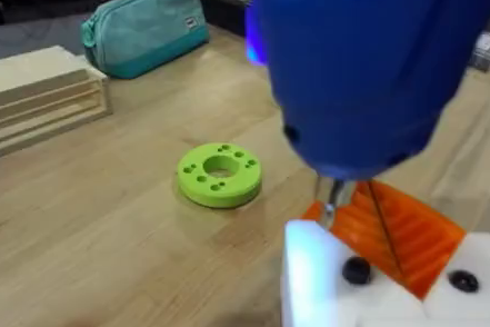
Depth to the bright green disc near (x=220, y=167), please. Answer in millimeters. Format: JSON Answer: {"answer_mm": 442}
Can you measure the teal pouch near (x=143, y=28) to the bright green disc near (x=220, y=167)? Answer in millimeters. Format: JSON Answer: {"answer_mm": 284}
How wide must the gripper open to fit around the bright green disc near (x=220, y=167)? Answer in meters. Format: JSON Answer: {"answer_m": 0.08}
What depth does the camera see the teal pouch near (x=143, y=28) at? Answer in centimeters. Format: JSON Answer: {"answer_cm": 59}
